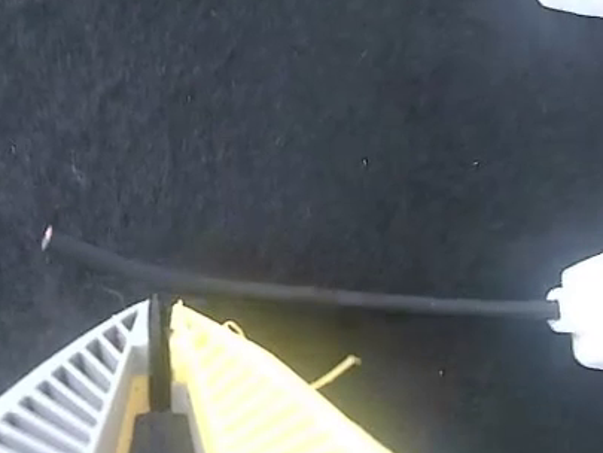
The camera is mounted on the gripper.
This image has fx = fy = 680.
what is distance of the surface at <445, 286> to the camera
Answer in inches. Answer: Roughly 7.5 in from the viewpoint.
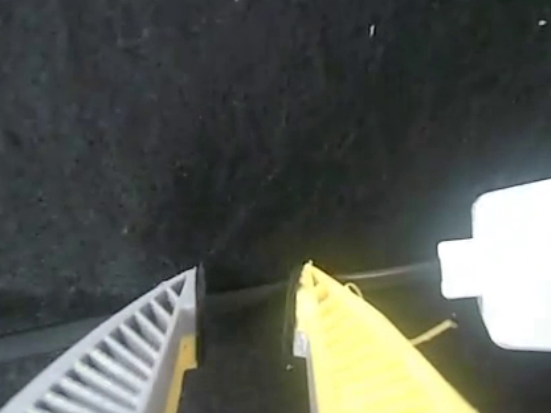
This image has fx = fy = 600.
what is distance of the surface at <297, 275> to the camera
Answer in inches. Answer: Roughly 4.8 in from the viewpoint.
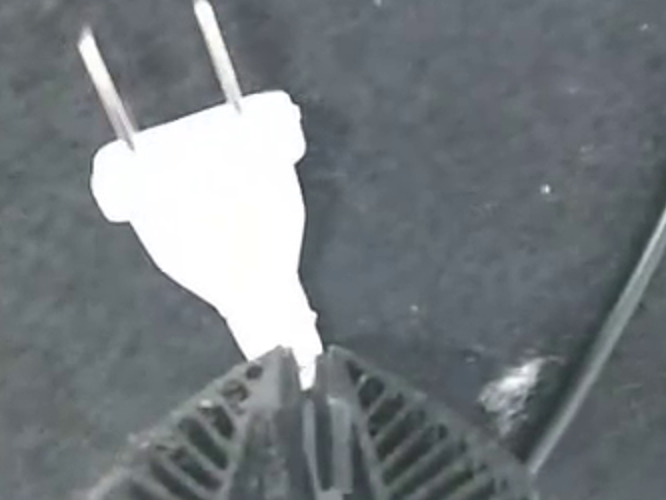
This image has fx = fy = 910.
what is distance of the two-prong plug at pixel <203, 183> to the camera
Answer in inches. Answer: Roughly 4.3 in from the viewpoint.
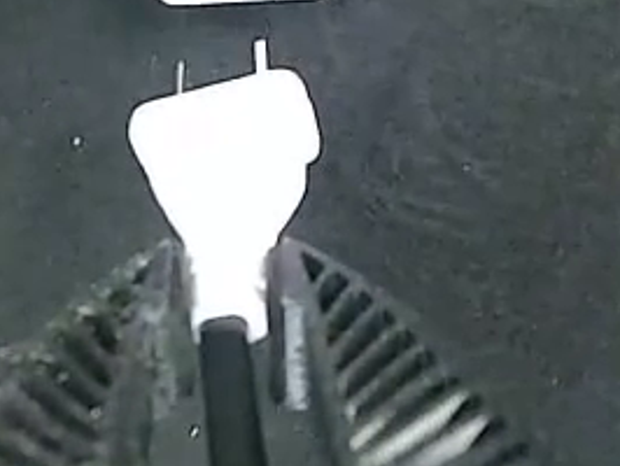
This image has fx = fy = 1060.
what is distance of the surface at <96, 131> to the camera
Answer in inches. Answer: Roughly 7.7 in from the viewpoint.
